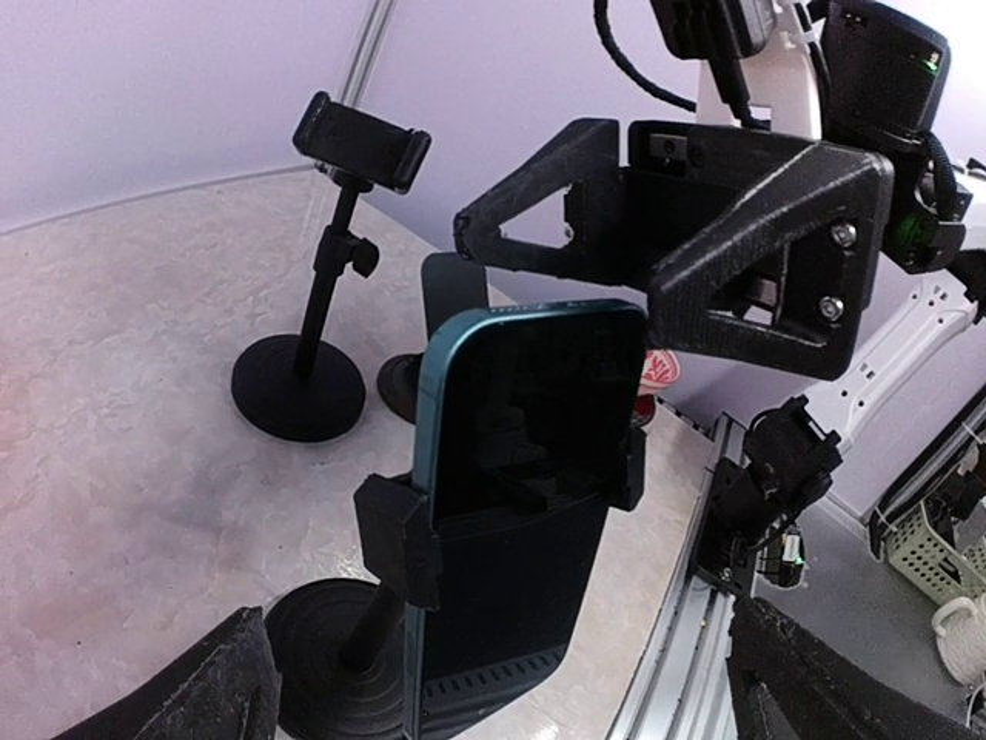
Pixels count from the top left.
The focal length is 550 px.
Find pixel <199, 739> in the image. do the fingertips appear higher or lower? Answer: In the image, the fingertips appear higher than pixel <199, 739>.
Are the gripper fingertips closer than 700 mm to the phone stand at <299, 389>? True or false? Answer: true
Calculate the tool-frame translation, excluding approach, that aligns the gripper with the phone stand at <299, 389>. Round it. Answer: Move 15 cm left and 11 cm down.
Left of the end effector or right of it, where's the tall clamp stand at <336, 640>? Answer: Pretty sure it's left.
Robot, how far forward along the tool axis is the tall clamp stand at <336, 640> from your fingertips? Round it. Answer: Roughly 12 cm.
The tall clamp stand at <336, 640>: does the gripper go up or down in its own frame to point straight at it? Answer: Move the gripper down.
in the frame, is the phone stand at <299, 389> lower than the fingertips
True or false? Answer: False.
